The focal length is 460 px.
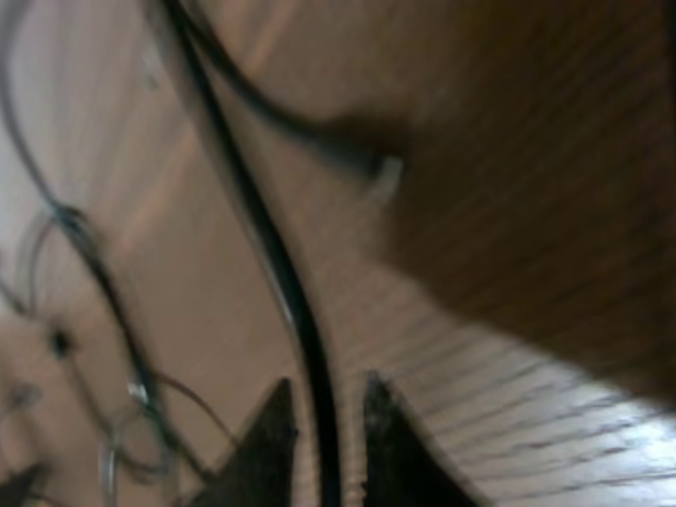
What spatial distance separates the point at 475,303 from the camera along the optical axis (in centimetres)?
10.8

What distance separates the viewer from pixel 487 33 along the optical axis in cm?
9.2

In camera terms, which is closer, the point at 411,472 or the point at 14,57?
the point at 411,472

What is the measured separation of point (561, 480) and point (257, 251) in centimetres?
10.6

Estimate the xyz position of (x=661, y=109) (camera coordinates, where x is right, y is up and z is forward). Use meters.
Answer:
(0.054, 0.024, 0.078)

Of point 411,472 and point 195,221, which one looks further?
point 195,221

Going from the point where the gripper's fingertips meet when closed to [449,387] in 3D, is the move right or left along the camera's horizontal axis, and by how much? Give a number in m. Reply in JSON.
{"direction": "right", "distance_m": 0.033}

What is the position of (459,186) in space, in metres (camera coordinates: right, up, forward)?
(0.027, 0.015, 0.104)

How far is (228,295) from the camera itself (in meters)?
0.17

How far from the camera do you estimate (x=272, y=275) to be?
6.00 inches

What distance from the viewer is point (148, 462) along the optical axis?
27.1 cm

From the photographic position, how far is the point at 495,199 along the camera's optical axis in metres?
0.10

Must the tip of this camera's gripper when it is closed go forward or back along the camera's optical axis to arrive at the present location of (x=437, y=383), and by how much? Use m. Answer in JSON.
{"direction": "forward", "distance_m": 0.026}

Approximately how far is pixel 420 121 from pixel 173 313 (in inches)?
5.78

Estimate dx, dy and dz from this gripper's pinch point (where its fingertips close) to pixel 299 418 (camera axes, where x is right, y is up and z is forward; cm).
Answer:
(-0.9, -2.4, 6.5)

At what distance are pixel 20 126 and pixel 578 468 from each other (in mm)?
328

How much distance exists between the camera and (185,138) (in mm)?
165

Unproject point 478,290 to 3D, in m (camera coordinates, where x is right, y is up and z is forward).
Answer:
(0.032, -0.009, 0.107)

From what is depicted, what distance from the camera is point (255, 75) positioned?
135 mm

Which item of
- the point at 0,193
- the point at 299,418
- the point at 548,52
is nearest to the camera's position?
the point at 548,52

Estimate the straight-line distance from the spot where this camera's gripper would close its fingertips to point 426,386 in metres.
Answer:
0.04

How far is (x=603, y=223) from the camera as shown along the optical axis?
87 mm

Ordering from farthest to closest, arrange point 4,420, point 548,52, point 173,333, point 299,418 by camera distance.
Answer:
1. point 4,420
2. point 173,333
3. point 299,418
4. point 548,52

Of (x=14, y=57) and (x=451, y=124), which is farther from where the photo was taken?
(x=14, y=57)

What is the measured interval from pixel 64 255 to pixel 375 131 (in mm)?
246

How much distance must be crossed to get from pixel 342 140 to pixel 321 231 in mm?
27

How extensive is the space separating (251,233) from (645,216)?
0.11 metres
